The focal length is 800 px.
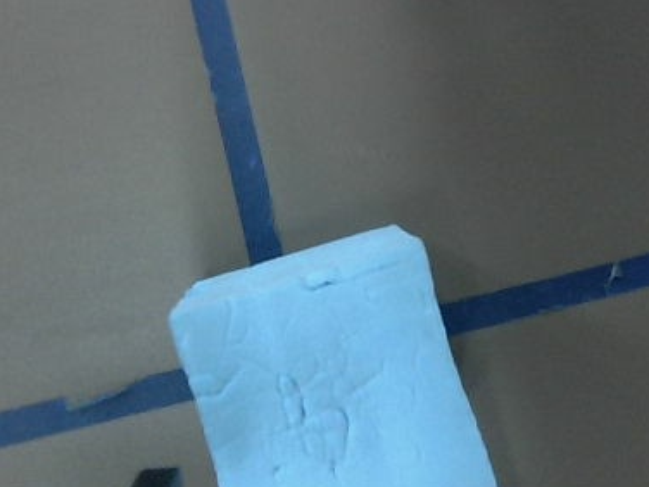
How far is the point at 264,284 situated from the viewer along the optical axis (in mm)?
180

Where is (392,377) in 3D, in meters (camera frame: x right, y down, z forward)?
(0.015, 0.029, 0.178)

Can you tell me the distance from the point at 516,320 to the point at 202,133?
108 mm

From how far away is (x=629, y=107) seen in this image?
0.235 metres

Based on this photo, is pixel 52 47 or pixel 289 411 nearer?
pixel 289 411

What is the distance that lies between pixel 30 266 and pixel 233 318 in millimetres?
85

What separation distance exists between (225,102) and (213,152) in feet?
0.049

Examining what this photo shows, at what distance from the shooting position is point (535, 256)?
0.779ft

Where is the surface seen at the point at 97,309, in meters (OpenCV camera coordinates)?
(-0.064, 0.019, 0.233)

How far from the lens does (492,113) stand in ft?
0.765

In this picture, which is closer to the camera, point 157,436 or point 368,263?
point 368,263

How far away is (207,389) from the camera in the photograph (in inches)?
6.92

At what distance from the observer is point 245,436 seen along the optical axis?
177 mm

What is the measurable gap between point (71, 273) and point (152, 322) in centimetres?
2.7

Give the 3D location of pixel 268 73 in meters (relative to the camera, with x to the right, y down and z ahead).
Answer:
(-0.016, -0.049, 0.229)

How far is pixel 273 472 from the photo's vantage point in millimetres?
178

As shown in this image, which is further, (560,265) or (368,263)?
(560,265)

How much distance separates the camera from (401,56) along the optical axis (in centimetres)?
23.0

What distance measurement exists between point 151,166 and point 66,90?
0.032 metres

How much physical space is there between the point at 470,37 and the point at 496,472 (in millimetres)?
130

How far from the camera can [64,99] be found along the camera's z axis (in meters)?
0.227
